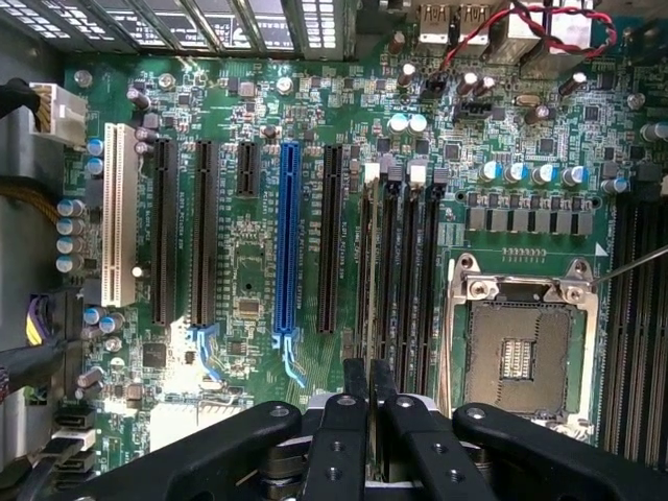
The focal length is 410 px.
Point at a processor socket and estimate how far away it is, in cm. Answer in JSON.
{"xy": [517, 350], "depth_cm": 20.1}
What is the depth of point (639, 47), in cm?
19.5
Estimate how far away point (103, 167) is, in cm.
19.3
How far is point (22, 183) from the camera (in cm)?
18.1
